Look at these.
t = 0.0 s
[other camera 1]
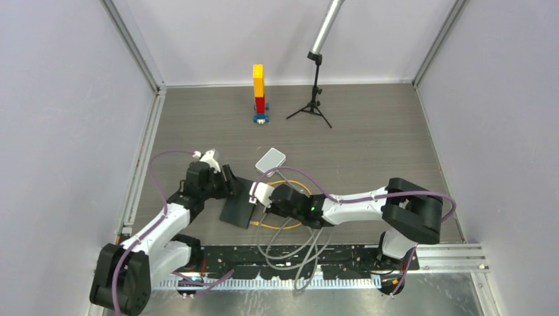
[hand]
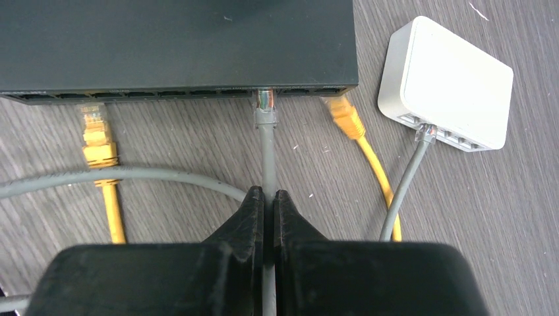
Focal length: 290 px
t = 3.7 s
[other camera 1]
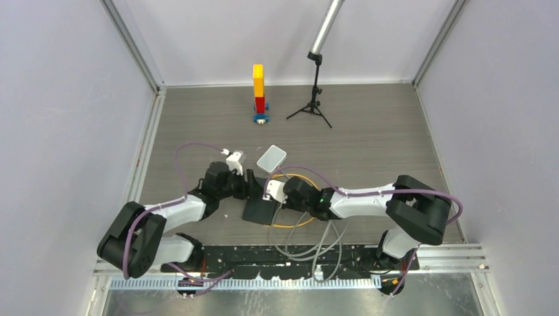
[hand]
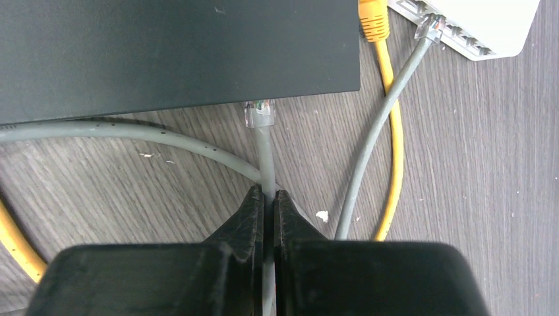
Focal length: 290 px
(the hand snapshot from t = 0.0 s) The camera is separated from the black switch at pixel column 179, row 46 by 0.119 metres.
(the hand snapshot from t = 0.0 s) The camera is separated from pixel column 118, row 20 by 0.114 metres.
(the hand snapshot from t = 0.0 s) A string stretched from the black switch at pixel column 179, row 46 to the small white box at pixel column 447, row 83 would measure 0.179 metres.
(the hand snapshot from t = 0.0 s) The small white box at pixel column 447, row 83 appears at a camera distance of 0.197 metres.
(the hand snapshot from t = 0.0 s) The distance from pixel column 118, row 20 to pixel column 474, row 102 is 0.228 metres.
